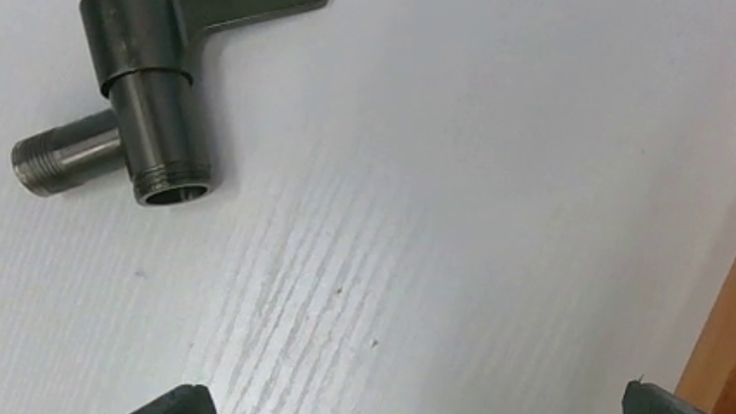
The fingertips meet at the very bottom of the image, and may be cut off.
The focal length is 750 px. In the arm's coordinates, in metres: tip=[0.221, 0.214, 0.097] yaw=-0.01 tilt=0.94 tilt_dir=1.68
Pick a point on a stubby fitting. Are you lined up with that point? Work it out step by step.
Stubby fitting: at (148, 21)
Spot straight below the gripper: (462, 378)
Gap right in the picture: about -0.093 m
Gap up in the picture: about 0.110 m
Picture right, in the arm's axes = (cos(yaw), sin(yaw)) = (cos(-0.01), sin(-0.01)) = (1.000, -0.010)
Picture up, in the arm's axes = (-sin(yaw), cos(yaw)) = (0.010, 1.000)
Move = gap right * picture right + gap up * picture up = -0.093 * (1.000, -0.010) + 0.110 * (0.010, 1.000) = (-0.092, 0.111) m
Goal = tip + move = (0.221, 0.214) + (-0.092, 0.111) = (0.129, 0.325) m
Length of the move = sqrt((-0.092)^2 + 0.111^2) = 0.144 m
Lined up (within 0.02 m)? 0.144 >= 0.02, so no
